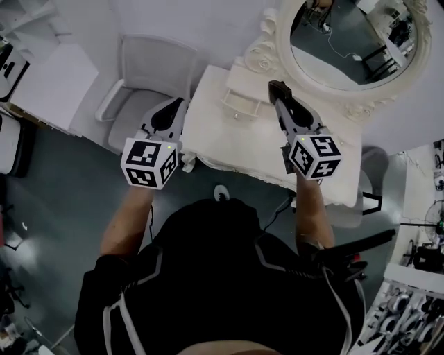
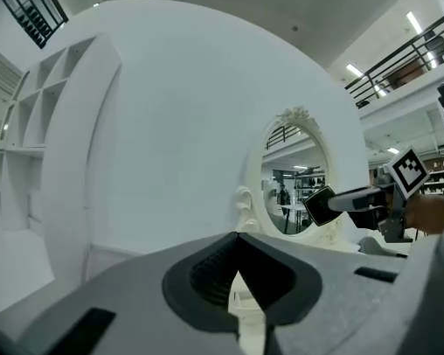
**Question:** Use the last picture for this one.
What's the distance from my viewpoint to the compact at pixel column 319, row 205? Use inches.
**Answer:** 8.6 inches

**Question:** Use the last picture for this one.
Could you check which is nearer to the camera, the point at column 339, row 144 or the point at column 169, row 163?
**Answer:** the point at column 169, row 163

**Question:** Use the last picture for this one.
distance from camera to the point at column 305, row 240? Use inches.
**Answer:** 21.4 inches

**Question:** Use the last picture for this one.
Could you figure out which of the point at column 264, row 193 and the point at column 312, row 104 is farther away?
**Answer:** the point at column 312, row 104

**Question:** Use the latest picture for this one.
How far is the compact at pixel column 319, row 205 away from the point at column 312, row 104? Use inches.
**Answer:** 32.0 inches

